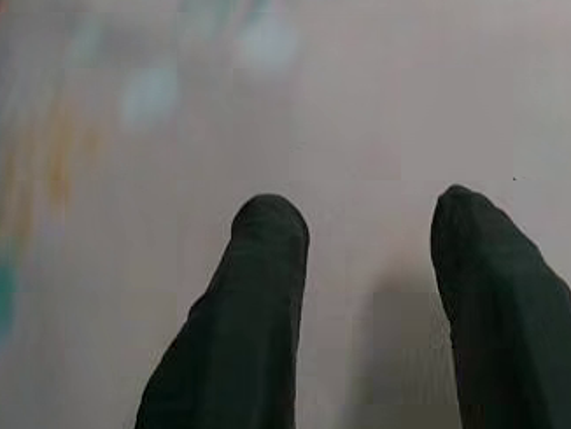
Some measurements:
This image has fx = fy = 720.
So how far away from us is pixel (207, 347) in this picture? Roughly 7.0cm.
Say which is more distant from the camera: pixel (438, 20) or pixel (529, 403). Pixel (438, 20).
Determine whether pixel (286, 379) is positioned at a distance of less than 3cm from the camera. No.
Estimate the camera's range to pixel (531, 277). Roughly 7.8cm.
